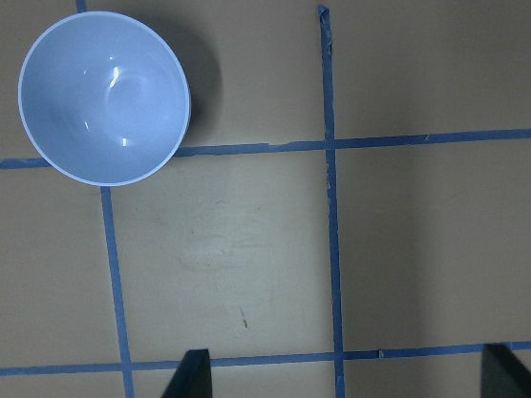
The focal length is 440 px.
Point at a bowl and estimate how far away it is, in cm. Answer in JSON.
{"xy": [105, 101], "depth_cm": 44.4}
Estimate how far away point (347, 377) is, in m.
0.51
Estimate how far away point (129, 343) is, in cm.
49.9
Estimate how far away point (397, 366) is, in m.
0.51
